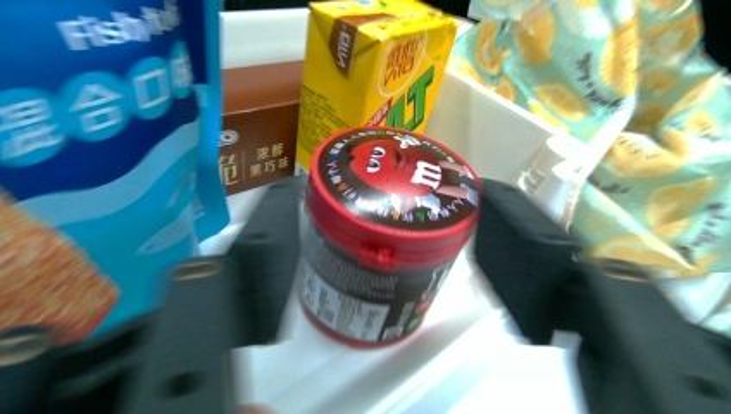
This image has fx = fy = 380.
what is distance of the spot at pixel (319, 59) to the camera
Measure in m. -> 0.169 m
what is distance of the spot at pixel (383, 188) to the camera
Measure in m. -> 0.096 m
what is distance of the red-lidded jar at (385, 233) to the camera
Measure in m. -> 0.086 m
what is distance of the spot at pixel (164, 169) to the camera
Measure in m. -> 0.117 m
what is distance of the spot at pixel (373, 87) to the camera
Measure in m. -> 0.162 m
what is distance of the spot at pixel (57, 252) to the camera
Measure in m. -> 0.099 m
